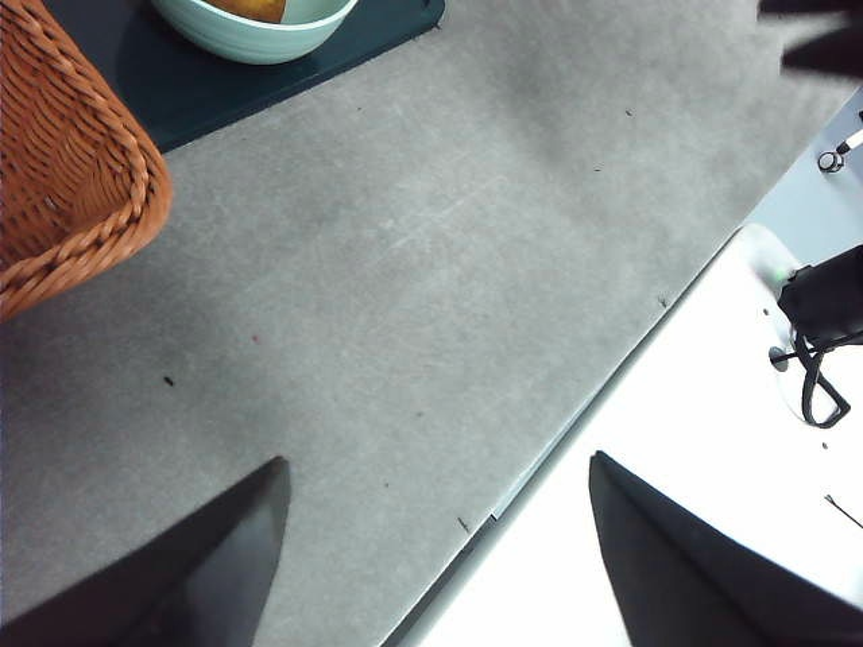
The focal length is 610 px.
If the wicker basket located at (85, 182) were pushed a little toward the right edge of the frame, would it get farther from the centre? No.
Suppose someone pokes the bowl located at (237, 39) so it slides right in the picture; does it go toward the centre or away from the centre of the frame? Toward the centre.
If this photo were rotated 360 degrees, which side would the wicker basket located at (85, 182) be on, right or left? Left.
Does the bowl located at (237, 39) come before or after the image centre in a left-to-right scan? Before.
